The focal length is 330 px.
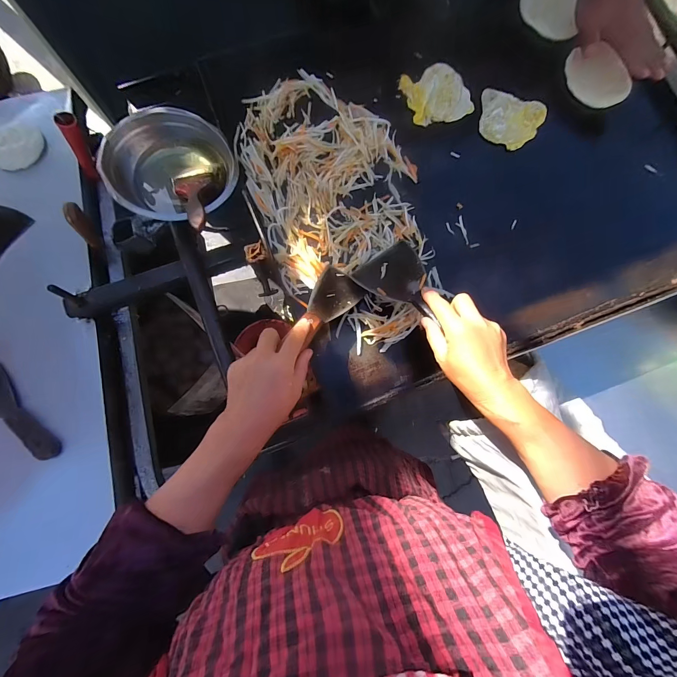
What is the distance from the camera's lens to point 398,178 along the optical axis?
1.734ft

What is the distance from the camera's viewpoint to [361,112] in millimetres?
541

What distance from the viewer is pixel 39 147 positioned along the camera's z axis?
24.17 inches

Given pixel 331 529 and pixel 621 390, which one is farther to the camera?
pixel 621 390

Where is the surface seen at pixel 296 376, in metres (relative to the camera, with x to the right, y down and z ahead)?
(-0.048, 0.043, 0.372)

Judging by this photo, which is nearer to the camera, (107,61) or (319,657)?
(319,657)

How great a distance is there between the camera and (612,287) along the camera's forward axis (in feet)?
1.655

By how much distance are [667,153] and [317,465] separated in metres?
0.804

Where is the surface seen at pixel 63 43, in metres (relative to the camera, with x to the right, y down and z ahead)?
(-0.968, -1.039, 1.154)

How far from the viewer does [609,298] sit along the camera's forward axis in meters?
0.494

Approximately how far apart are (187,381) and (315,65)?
0.797 m

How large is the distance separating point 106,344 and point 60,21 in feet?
4.475

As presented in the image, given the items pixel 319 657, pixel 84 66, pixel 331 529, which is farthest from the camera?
pixel 84 66

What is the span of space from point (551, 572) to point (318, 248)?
0.441 meters

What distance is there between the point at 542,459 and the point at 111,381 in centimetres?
61.9

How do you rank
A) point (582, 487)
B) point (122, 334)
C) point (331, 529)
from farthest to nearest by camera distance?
1. point (122, 334)
2. point (582, 487)
3. point (331, 529)

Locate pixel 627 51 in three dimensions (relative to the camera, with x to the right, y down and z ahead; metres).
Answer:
(0.473, -0.470, 0.537)

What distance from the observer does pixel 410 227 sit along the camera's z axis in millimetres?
506

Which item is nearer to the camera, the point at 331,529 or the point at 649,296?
the point at 331,529

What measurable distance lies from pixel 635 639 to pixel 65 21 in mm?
1920

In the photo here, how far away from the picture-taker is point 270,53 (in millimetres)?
548

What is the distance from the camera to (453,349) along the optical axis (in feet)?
1.221

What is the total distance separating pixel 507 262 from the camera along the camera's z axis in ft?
1.646
